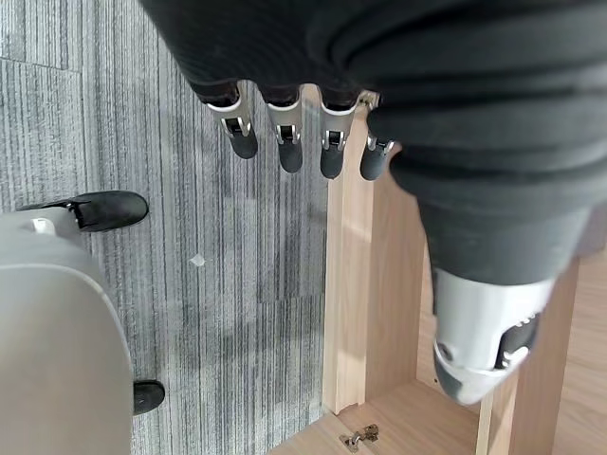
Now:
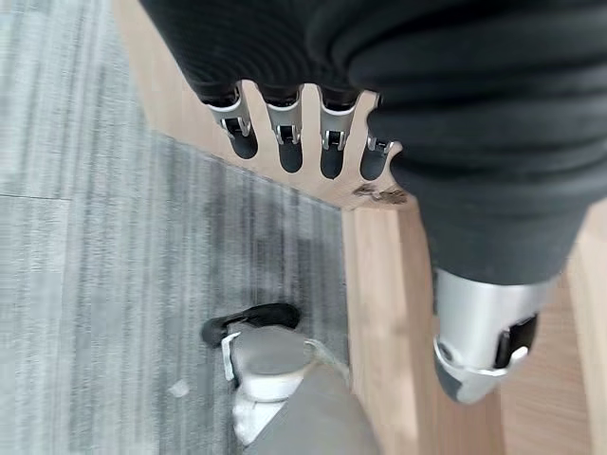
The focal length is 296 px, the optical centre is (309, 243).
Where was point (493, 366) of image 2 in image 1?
on the gripper
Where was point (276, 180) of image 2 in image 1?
hidden
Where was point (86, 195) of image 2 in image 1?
[94, 69]
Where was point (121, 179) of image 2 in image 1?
[128, 56]
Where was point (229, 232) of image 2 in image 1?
hidden
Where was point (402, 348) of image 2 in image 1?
[367, 238]
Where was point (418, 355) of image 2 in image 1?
[377, 244]
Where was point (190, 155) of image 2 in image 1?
hidden
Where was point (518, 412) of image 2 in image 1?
hidden
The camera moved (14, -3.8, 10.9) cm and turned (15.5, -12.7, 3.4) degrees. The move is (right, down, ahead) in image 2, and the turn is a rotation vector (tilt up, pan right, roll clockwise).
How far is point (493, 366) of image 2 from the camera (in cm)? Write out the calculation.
Same point in image 1: it moves with the camera, so can't triangulate
Depth by eye: about 7.6 cm
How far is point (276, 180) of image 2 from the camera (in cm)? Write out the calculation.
Same point in image 1: hidden, so can't triangulate
Depth by eye: about 62.5 cm
